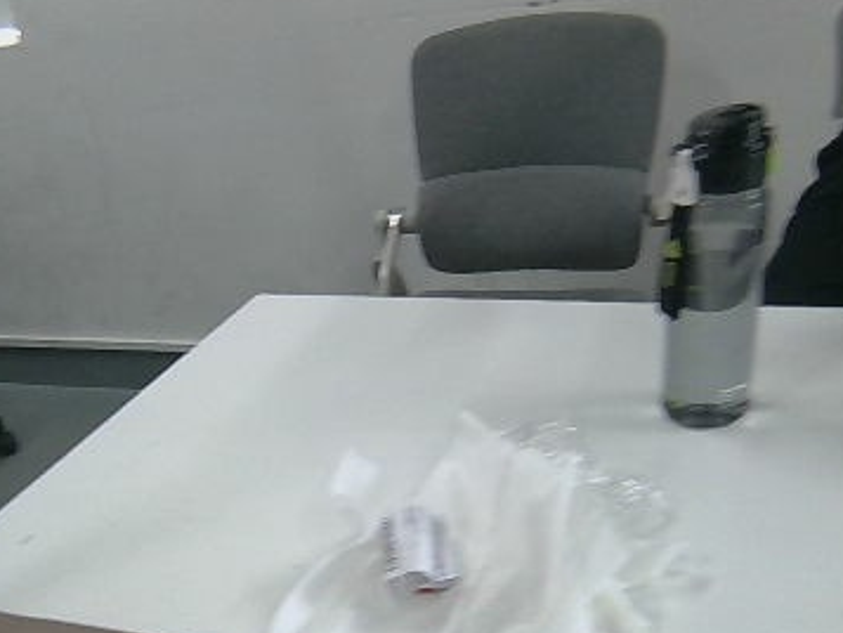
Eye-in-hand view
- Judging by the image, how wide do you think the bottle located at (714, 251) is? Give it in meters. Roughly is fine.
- That'd be about 0.07 meters.
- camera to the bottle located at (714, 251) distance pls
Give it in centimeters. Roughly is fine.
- Roughly 80 centimeters.
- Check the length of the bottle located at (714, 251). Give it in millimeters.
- It's 239 millimeters long.
